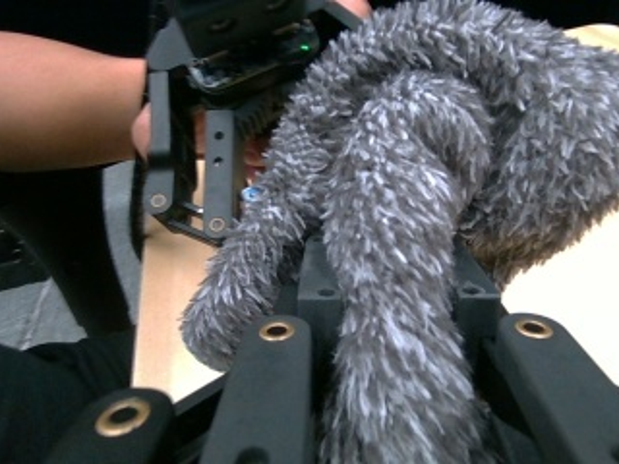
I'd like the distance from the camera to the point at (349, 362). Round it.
7 cm

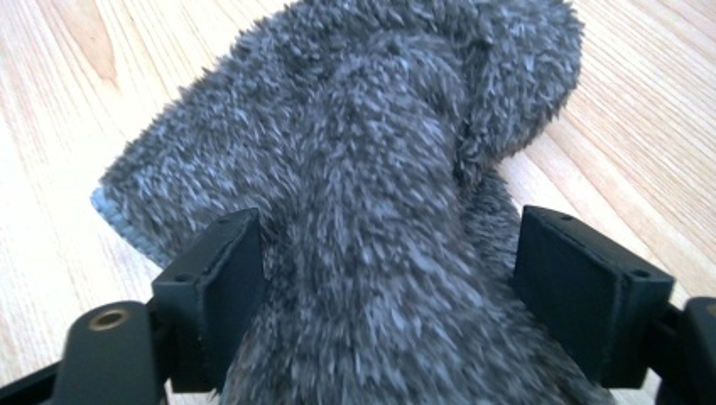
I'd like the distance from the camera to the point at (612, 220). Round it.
13 cm

